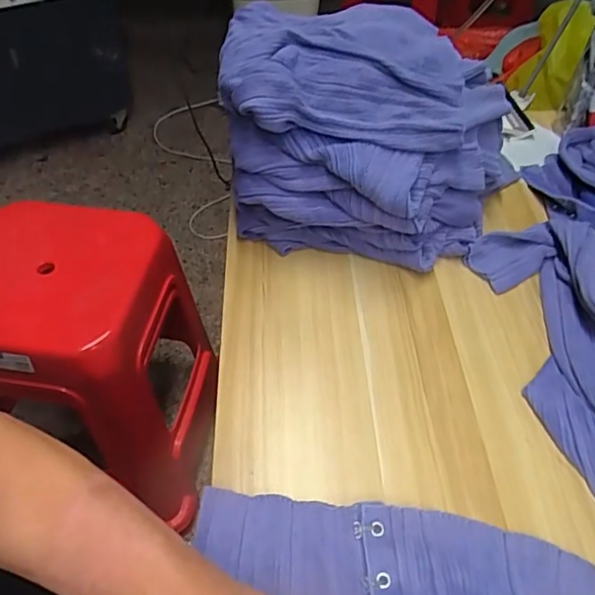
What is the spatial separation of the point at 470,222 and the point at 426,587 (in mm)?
378

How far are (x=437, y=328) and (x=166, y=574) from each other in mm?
337

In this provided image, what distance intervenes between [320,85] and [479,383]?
31.5cm

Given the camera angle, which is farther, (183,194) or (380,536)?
(183,194)

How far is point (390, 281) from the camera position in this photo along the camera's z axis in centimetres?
59.6

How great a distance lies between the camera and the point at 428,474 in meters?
0.45

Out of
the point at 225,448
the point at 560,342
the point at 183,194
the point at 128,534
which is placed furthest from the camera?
the point at 183,194

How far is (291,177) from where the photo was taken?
1.801 ft

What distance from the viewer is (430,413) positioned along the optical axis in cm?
48.9

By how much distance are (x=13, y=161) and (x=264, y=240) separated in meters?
1.49

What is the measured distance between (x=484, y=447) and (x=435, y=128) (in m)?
0.30

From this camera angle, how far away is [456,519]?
1.405 ft

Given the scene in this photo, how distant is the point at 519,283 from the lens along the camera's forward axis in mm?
595

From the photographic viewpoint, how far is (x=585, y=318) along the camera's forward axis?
53.2cm

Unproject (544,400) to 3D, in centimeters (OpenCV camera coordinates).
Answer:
(21.5, 9.0, 48.7)

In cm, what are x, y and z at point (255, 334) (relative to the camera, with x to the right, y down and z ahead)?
(-4.2, 3.7, 54.7)

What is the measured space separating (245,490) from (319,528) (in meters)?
0.07

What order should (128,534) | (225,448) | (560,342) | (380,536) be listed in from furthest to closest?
(560,342)
(225,448)
(380,536)
(128,534)

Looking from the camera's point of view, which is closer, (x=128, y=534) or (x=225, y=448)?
(x=128, y=534)

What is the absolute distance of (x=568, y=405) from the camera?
480 millimetres

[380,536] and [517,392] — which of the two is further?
[517,392]

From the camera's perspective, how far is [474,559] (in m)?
0.41

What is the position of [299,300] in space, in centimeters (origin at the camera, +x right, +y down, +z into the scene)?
(0.2, 0.3, 57.7)
